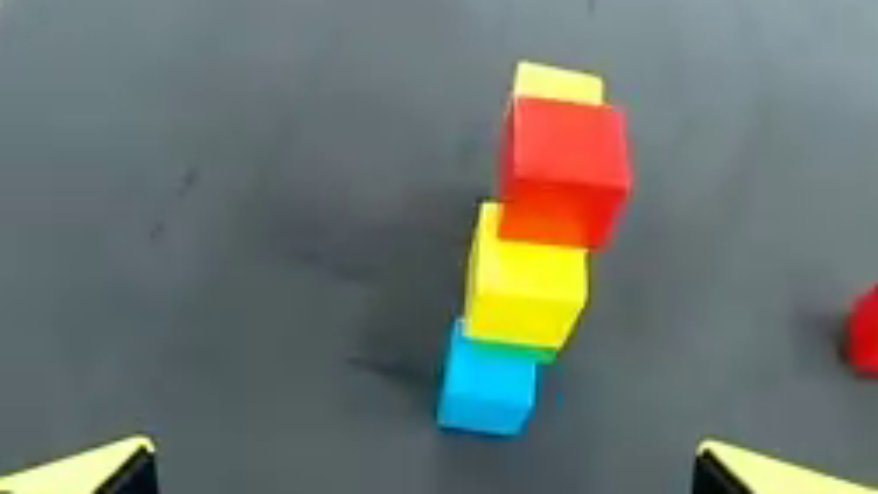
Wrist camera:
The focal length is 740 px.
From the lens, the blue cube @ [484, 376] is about 9.5 inches away.
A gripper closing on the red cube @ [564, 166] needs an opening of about 1.3 inches.
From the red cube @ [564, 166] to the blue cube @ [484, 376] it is 3.5 inches.
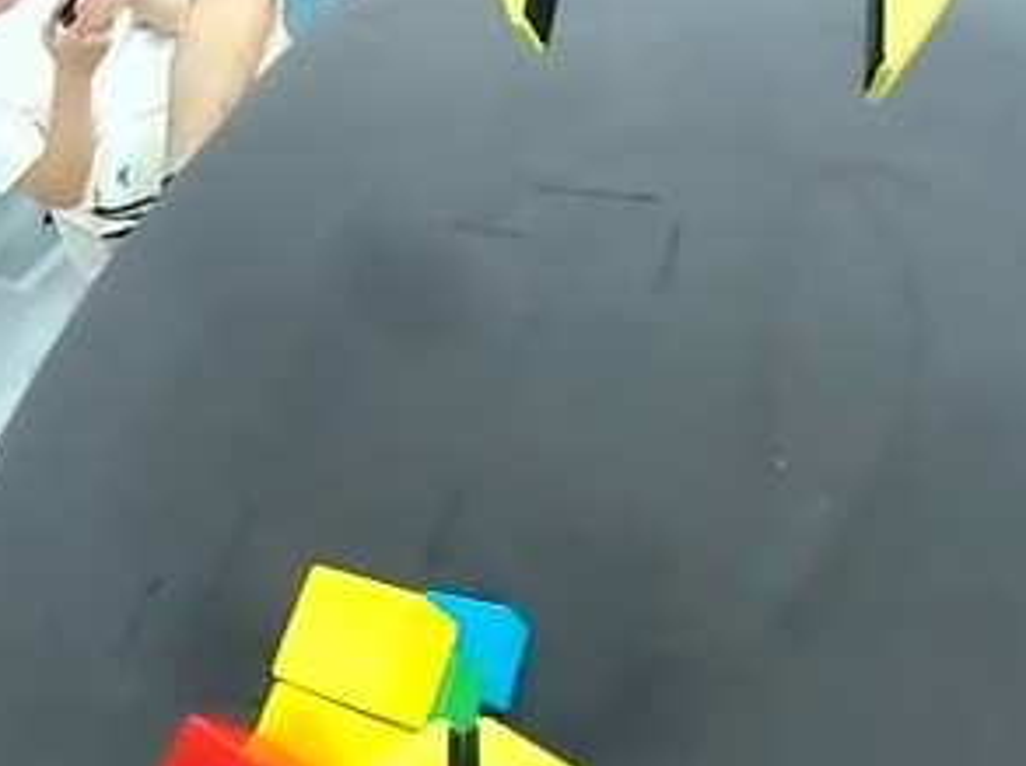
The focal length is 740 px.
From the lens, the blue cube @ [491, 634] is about 8.8 inches away.
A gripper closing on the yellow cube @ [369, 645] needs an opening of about 1.6 inches.
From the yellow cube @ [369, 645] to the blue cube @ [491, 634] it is 2.6 inches.
